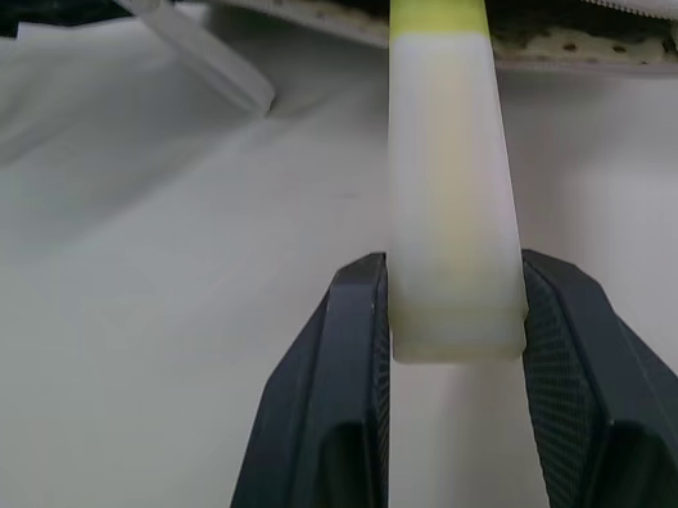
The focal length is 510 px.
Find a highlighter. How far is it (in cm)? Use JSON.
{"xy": [451, 207], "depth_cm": 9.0}
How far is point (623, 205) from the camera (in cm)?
15.5
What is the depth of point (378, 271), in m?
0.08
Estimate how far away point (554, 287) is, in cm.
7.4
